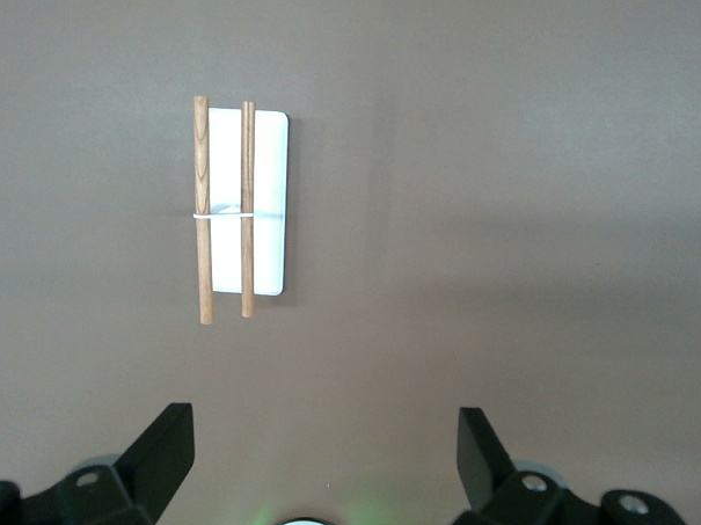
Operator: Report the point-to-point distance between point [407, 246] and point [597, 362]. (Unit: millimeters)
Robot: 317 mm.
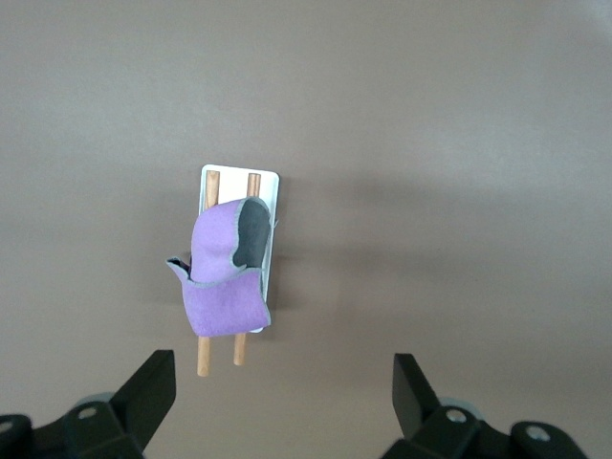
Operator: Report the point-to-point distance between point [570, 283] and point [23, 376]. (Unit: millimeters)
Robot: 852 mm.
